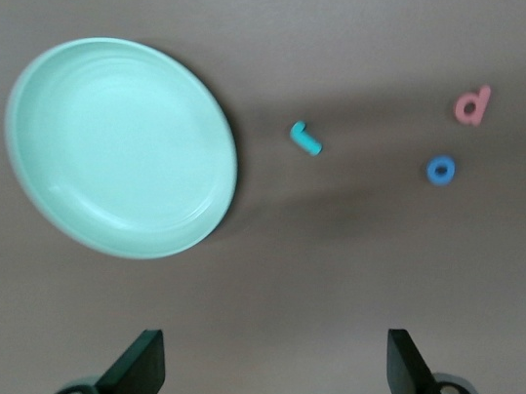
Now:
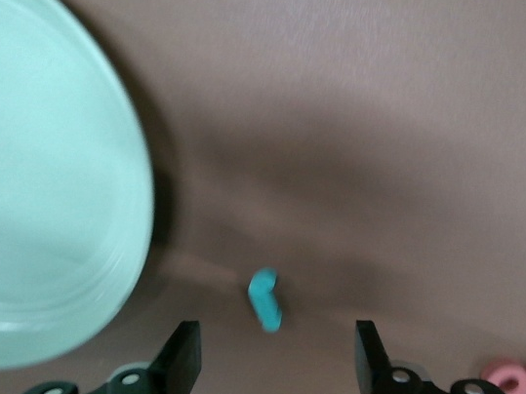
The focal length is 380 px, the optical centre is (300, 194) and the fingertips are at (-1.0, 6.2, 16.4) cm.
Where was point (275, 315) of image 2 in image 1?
[315, 145]
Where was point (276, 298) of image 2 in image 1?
[310, 134]
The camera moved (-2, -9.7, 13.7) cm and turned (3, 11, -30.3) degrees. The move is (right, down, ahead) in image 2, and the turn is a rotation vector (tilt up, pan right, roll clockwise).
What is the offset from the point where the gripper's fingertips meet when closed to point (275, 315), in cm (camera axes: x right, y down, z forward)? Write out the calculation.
Same point in image 1: (315, 145)
Lens distortion: small
Without the rotation = (315, 145) rotated by (-3, -11, 30.3) degrees = (263, 159)
Shift in y = 159 − 315 = -156 px
Pixels from centre = 159 − 194 = -35 px
Depth = (focal length × move down − pixels from centre × move ahead) ÷ shift = (380 × (-9.7) − (-35) × 13.7) ÷ (-156) = (-3686 − (-479.5)) ÷ (-156) = -3206.5 ÷ (-156) = 20.6 cm
Right of the camera = (x − centre x) × depth ÷ focal length = (275 − 300) × 20.6 ÷ 380 = -1.4 cm
Down from the camera = (y − centre y) × depth ÷ focal length = (315 − 194) × 20.6 ÷ 380 = 6.6 cm
From the fingertips = (right, down, depth) − fingertips = (-1.4, 6.6, 20.6) − (-1.0, 6.2, 16.4) = (-0.4, 0.4, 4.2) cm
Would the fingertips close on that exact spot? no
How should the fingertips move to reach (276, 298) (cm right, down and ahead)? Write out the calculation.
Same point in image 1: (310, 134)
Lens distortion: small
Without the rotation = (310, 134) rotated by (-3, -11, 30.3) degrees = (264, 147)
Shift in y = 147 − 298 = -151 px
Pixels from centre = 147 − 194 = -47 px
Depth = (focal length × move down − pixels from centre × move ahead) ÷ shift = (380 × (-9.7) − (-47) × 13.7) ÷ (-151) = (-3686 − (-643.9)) ÷ (-151) = -3042.1 ÷ (-151) = 20.1 cm
Right of the camera = (x − centre x) × depth ÷ focal length = (276 − 300) × 20.1 ÷ 380 = -1.3 cm
Down from the camera = (y − centre y) × depth ÷ focal length = (298 − 194) × 20.1 ÷ 380 = 5.5 cm
From the fingertips = (right, down, depth) − fingertips = (-1.3, 5.5, 20.1) − (-1.0, 6.2, 16.4) = (-0.3, -0.7, 3.7) cm
Would the fingertips close on that exact spot? no
